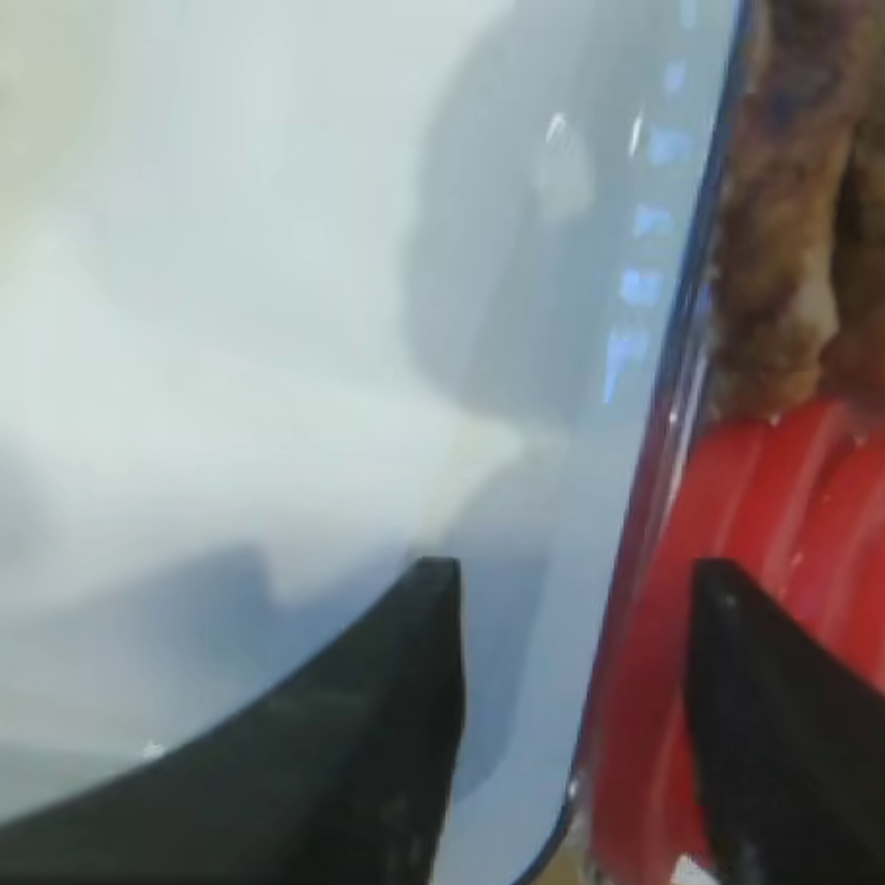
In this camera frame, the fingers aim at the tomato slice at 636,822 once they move down.
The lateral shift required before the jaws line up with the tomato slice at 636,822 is 0.8 cm to the right.
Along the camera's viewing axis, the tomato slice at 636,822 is 13.8 cm out.
